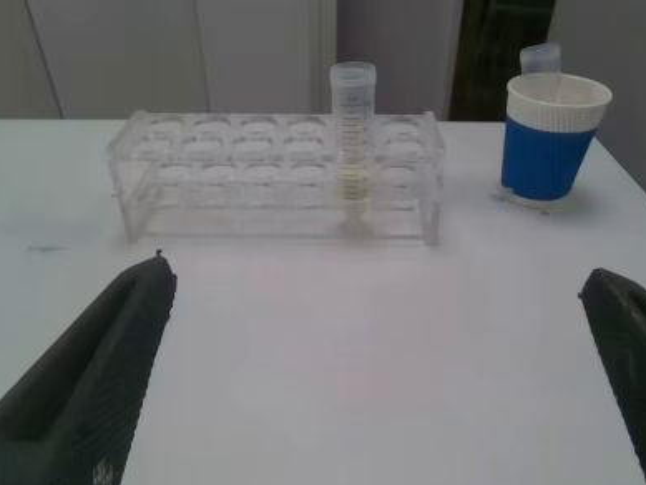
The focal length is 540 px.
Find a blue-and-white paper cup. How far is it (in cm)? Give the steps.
Location: (548, 163)
Edge pixels: (551, 204), (561, 73)
Span in the image = √((561 − 551)² + (204 − 73)²) = 131 px
Actual span ≈ 10.5 cm
Distance from the camera = focal length × actual span / span in the image = 540 × 10.5 / 131 = 43.3 cm
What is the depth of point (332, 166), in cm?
39.1
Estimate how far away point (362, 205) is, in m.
0.401
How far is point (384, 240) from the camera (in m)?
0.417
